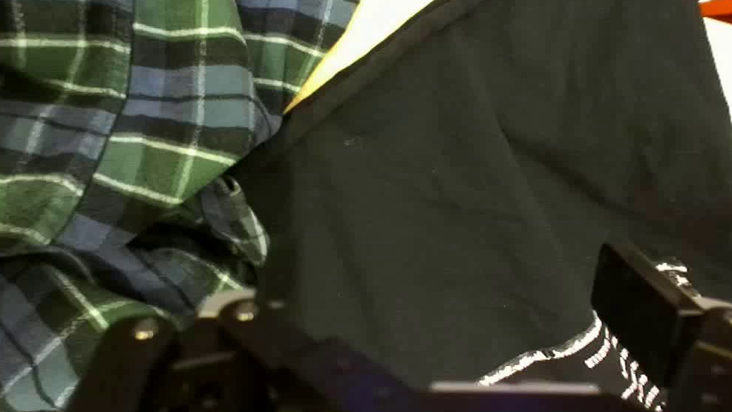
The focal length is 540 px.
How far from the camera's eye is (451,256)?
336 millimetres

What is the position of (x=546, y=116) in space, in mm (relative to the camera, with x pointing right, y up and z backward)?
(114, 57, -349)

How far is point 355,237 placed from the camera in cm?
32.5

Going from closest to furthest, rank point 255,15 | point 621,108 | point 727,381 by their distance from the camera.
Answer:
point 727,381 < point 255,15 < point 621,108

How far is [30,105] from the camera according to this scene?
0.24 m

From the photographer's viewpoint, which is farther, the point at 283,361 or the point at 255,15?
the point at 255,15

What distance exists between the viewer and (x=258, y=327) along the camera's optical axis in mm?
109

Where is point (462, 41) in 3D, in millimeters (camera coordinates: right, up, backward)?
(59, 102, -338)

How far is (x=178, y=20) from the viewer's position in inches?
10.08

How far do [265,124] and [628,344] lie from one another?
0.709 feet

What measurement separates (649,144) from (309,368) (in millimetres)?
339

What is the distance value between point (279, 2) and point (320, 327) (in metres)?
0.19

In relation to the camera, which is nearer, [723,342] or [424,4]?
[723,342]

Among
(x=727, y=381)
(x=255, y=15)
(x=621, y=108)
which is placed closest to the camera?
(x=727, y=381)

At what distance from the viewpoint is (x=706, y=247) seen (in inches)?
14.87

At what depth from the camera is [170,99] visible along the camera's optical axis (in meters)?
0.26

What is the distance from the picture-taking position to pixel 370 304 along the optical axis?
0.32 metres

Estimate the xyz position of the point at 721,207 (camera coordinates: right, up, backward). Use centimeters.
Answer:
(23.4, -0.1, -36.6)

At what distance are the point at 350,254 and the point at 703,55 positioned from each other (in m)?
0.26

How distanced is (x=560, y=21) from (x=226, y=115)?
222 millimetres

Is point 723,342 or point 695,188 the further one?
point 695,188

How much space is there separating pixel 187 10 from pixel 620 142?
275 millimetres

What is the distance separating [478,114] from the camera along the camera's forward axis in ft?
1.11
